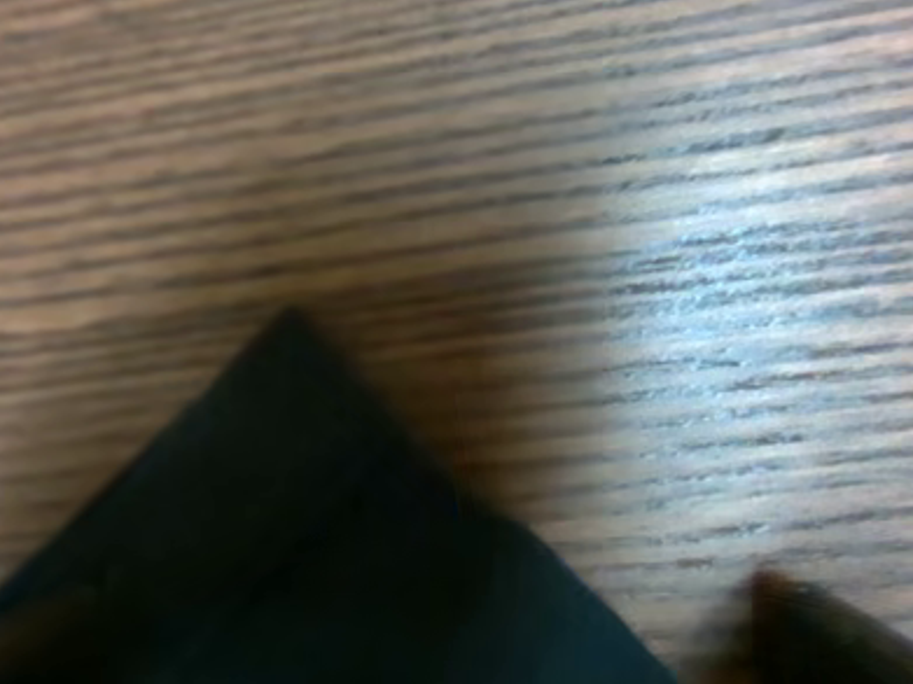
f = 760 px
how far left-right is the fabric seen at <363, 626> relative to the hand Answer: About 1.0 centimeters to the left.
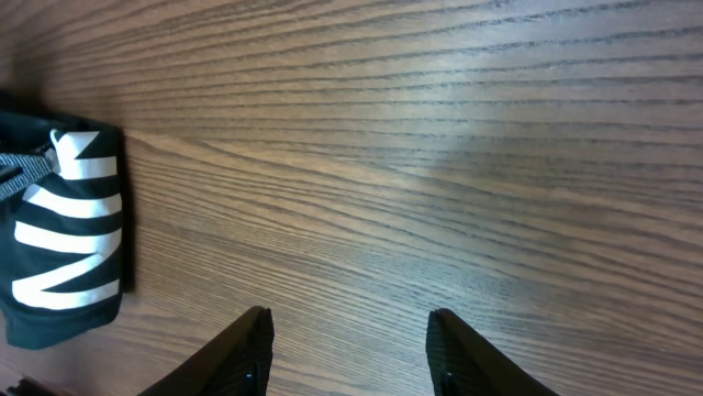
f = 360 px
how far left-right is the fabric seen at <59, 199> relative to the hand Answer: About 22.0 centimeters to the left.
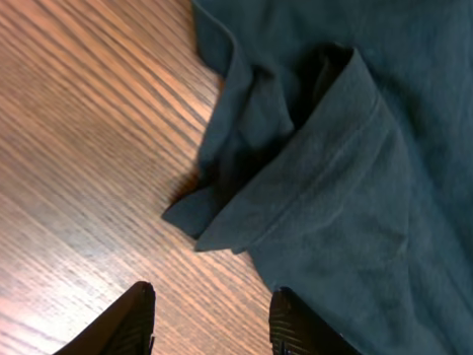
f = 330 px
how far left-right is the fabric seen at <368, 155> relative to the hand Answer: About 8.5 centimeters to the right.
